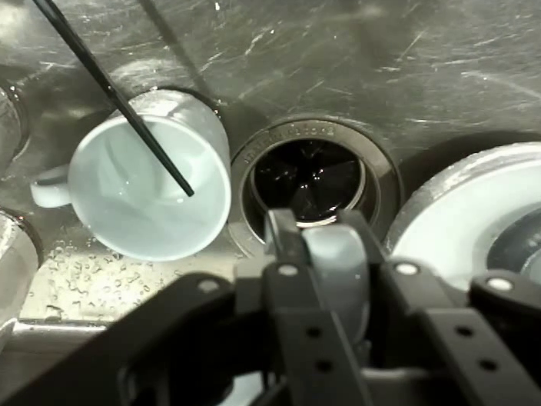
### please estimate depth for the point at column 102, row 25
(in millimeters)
322 millimeters.

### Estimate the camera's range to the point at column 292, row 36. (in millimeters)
324 millimeters.

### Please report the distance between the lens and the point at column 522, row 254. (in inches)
13.3 inches.

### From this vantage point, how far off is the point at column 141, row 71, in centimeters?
33.6 centimeters.

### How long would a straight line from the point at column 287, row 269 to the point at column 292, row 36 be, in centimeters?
22.4 centimeters.

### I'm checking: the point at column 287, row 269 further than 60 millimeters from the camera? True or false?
True.

